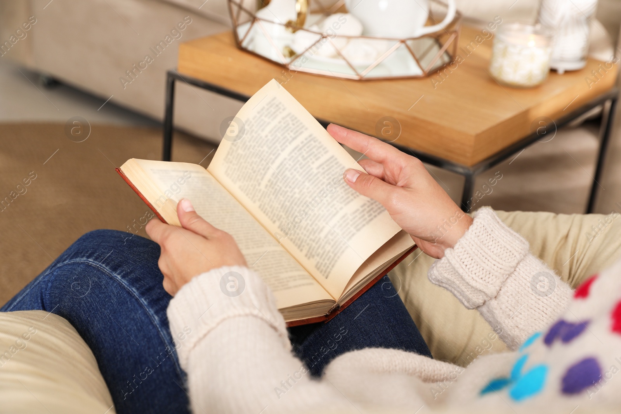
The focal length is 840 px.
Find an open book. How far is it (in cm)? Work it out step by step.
Pixel: (284, 207)
Edges: (130, 159), (393, 293)
Span in the image = √((393 − 130)² + (293 − 159)²) = 295 px
True span ≈ 25.7 cm
Distance from the camera = focal length × true span ÷ span in the image = 840 × 25.7 ÷ 295 = 73.2 cm
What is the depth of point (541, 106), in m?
1.032
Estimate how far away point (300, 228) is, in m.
0.731
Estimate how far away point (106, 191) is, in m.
1.404
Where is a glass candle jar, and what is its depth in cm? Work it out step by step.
Pixel: (521, 54)
Edges: (505, 84), (537, 25)
Span in the image = √((537 − 505)² + (84 − 25)²) = 67 px
True span ≈ 8.4 cm
Distance from the camera = focal length × true span ÷ span in the image = 840 × 8.4 ÷ 67 = 105.3 cm
